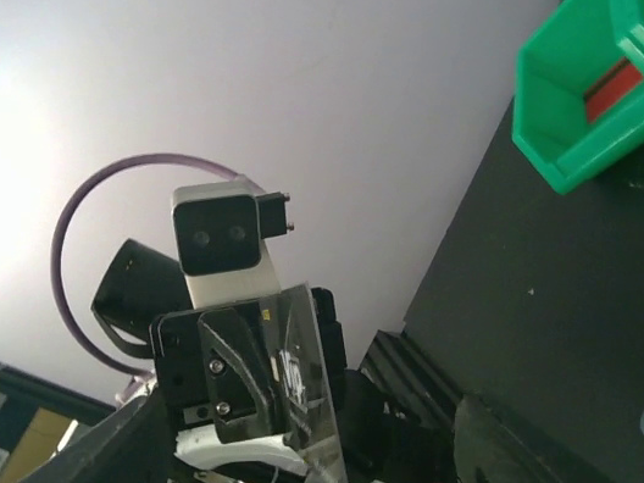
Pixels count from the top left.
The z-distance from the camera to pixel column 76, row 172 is 68 centimetres.
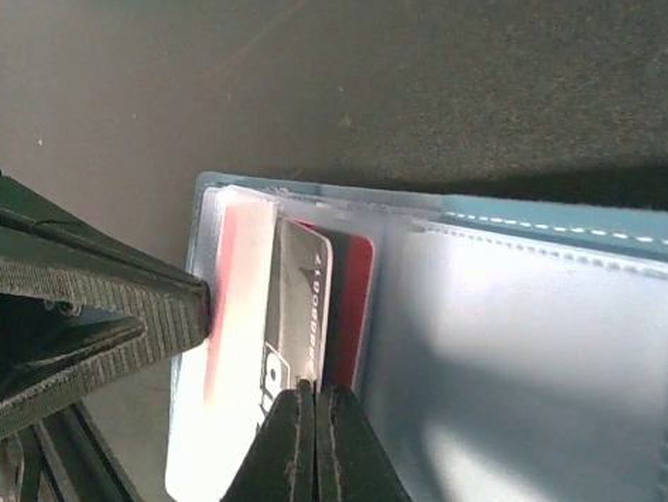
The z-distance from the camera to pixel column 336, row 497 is 6 centimetres.
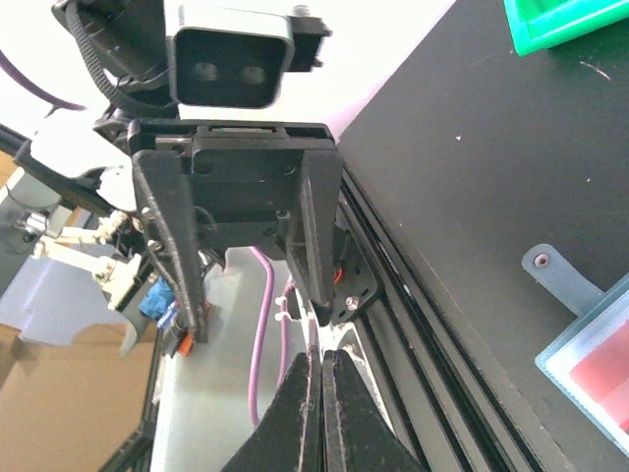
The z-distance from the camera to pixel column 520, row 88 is 38 centimetres.
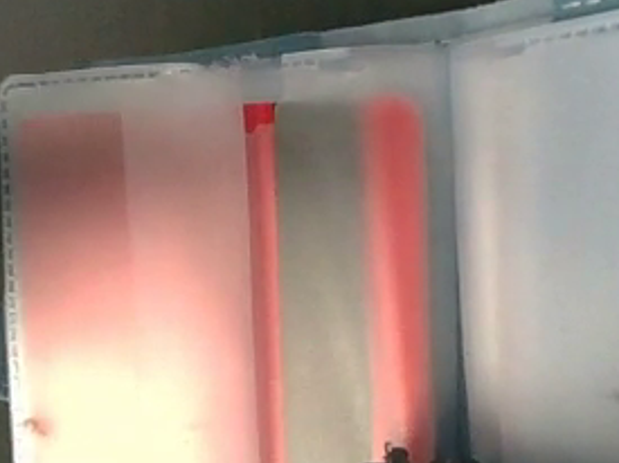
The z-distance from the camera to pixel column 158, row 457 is 11 centimetres.
